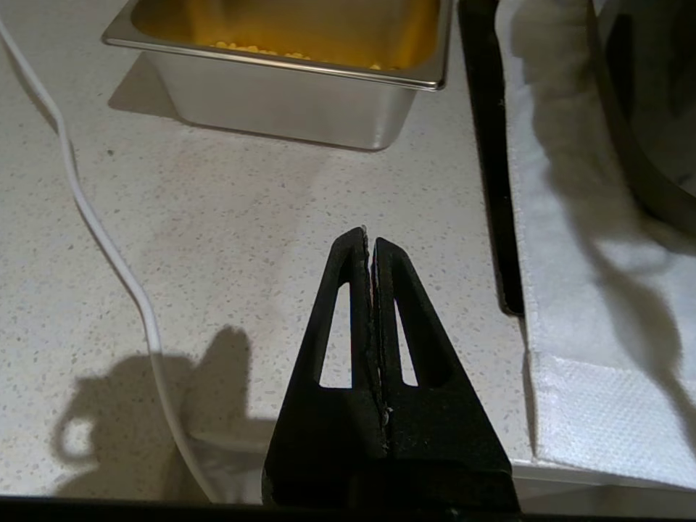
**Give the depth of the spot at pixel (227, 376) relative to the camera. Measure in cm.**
Depth: 29.0 cm.

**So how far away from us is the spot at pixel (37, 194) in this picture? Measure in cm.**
Approximately 35.2 cm.

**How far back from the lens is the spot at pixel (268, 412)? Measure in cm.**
Roughly 28.0 cm from the viewpoint.

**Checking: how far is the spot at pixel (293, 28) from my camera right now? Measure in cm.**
I'd say 45.0 cm.

